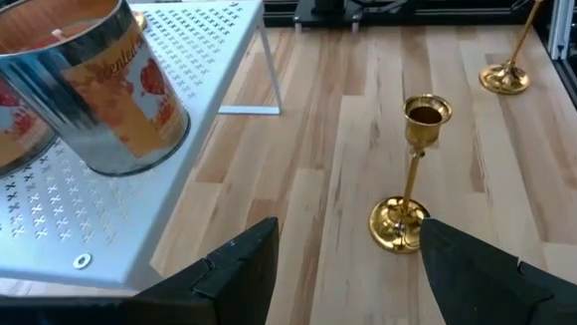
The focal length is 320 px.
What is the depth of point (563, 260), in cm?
30.9
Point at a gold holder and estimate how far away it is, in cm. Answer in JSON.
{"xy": [399, 214], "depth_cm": 33.5}
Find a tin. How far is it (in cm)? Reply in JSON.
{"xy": [81, 66], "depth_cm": 16.4}
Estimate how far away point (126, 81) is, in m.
0.181
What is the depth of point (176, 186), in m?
0.212
